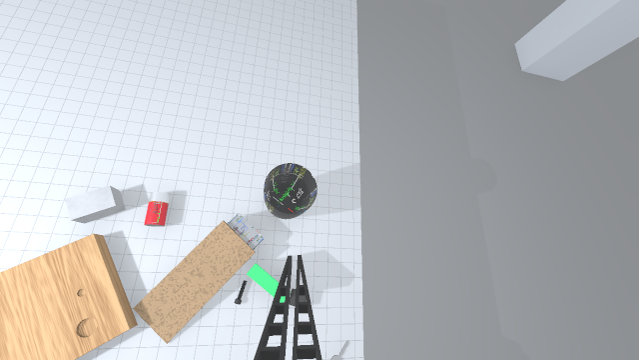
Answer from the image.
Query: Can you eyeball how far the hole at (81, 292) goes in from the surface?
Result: ~0.4 centimetres.
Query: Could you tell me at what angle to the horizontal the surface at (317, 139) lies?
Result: ~0°.
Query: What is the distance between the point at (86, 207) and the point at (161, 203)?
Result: ~11.3 centimetres.
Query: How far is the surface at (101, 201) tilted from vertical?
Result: ~90°.
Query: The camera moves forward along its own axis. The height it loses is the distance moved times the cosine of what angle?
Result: ~23°.
